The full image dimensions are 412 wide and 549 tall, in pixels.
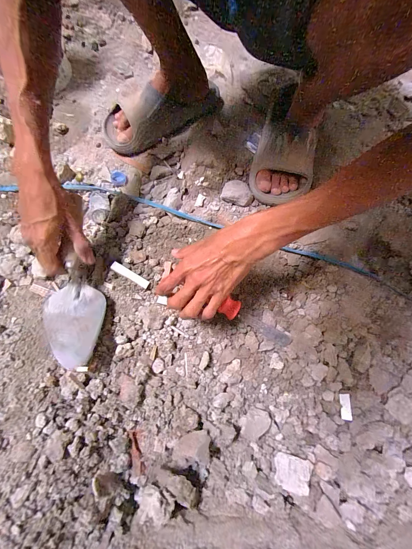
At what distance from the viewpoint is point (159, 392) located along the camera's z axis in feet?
1.270

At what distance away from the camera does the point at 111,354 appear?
41.9 cm

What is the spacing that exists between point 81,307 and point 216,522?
36.7 centimetres

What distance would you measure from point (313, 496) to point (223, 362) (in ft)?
0.695

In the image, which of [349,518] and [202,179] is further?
[202,179]

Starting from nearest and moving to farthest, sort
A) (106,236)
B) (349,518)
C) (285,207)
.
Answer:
1. (285,207)
2. (349,518)
3. (106,236)

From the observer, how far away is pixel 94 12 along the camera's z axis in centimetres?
75.6

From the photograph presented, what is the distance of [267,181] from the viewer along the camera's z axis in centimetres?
48.3

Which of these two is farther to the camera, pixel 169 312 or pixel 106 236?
pixel 106 236

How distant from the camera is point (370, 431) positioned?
0.367m

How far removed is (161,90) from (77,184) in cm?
27.3

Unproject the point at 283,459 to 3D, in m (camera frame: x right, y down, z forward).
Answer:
(0.111, 0.265, 0.349)

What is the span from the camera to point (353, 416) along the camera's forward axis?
38.1cm

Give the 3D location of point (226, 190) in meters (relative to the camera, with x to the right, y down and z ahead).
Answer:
(0.043, -0.172, 0.504)

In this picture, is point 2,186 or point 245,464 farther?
point 2,186

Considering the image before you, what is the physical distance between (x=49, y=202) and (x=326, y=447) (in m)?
0.537

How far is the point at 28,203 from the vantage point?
33.4 cm

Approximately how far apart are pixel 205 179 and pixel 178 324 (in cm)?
31.1

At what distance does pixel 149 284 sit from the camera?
17.40 inches

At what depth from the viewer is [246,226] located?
0.311m

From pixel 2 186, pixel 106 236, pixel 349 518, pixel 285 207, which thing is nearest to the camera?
pixel 285 207

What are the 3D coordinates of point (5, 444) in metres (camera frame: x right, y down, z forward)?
(-0.280, 0.237, 0.341)

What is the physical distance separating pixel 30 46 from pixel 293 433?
2.137 feet
